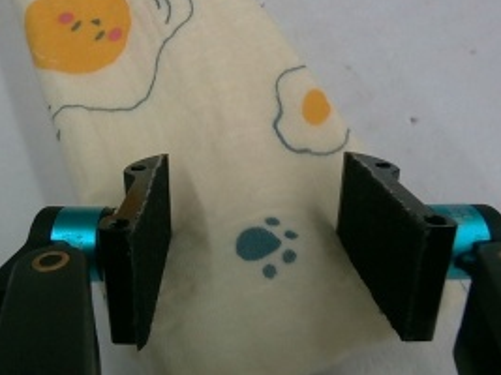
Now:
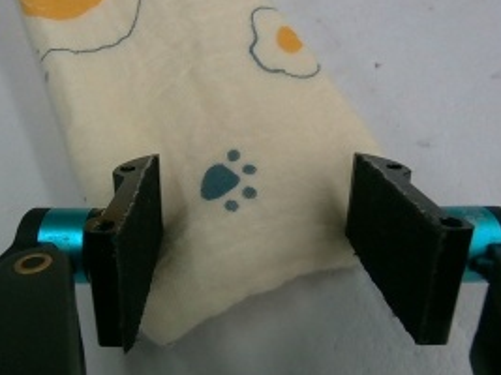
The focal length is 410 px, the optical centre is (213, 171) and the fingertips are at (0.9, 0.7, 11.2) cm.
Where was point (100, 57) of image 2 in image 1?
[116, 118]
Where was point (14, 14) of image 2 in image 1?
[28, 59]
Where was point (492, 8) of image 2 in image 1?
out of view
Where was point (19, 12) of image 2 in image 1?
[31, 63]
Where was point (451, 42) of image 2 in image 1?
[496, 92]
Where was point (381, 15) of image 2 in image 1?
[417, 60]
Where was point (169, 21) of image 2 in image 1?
[189, 85]
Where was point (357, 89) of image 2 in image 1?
[391, 149]
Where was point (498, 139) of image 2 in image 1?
out of view
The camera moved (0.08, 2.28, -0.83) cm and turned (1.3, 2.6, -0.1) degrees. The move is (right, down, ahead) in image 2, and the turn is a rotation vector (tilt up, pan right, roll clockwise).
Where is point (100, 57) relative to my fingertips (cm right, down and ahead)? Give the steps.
Match in image 1: (116, 118)
Lens distortion: small
With the camera's turn undone = (116, 118) rotated by (-1.3, -2.6, 0.1) degrees = (97, 127)
Parallax in y = 127 - 57 = 70 px
Pixels from centre = 127 - 171 = -44 px
Depth = (focal length * move down - pixels from centre * move ahead) / parallax = (410 * 2.28 - (-44) * (-0.83)) / 70 = (934.8 - 36.52) / 70 = 898.28 / 70 = 12.8 cm
Right of the camera = (x - centre x) * depth / focal length = (100 - 213) * 12.8 / 410 = -3.5 cm
Down from the camera = (y - centre y) * depth / focal length = (57 - 171) * 12.8 / 410 = -3.6 cm
Offset = (right, down, depth) - fingertips = (-3.5, -3.6, 12.8) - (0.9, 0.7, 11.2) = (-4.4, -4.3, 1.6) cm
Would closing now pinch that exact spot? no
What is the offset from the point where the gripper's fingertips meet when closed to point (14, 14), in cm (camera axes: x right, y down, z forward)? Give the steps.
Match in image 1: (28, 59)
Lens distortion: small
With the camera's turn undone = (28, 59) rotated by (-1.3, -2.6, 0.1) degrees = (7, 66)
Parallax in y = 66 - 14 = 52 px
Pixels from centre = 66 - 171 = -105 px
Depth = (focal length * move down - pixels from centre * move ahead) / parallax = (410 * 2.28 - (-105) * (-0.83)) / 52 = (934.8 - 87.15) / 52 = 847.65 / 52 = 16.3 cm
Right of the camera ≈ -8.0 cm
Down from the camera ≈ -6.4 cm
Offset = (right, down, depth) - fingertips = (-8.0, -6.4, 16.3) - (0.9, 0.7, 11.2) = (-8.9, -7.1, 5.1) cm
Would closing now pinch that exact spot? no
